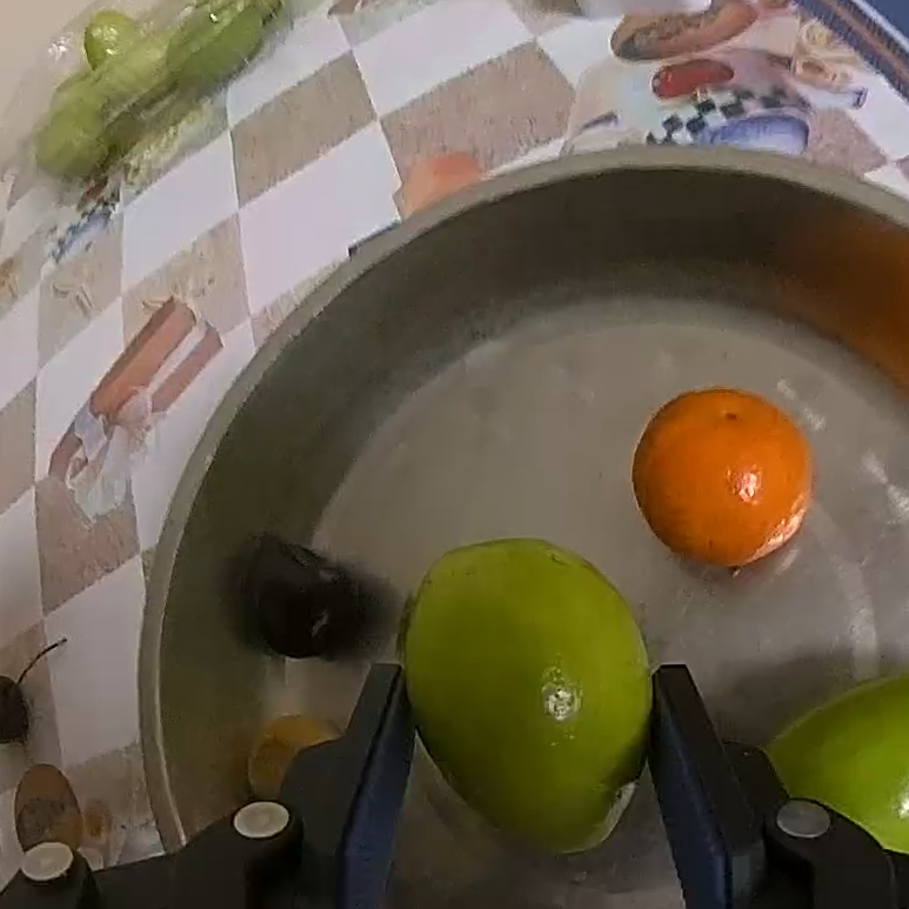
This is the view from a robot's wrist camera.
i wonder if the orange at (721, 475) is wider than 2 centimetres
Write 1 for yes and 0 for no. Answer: 1
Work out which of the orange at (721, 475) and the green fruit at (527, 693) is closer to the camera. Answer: The green fruit
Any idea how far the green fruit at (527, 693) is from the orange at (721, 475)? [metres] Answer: 0.058 metres
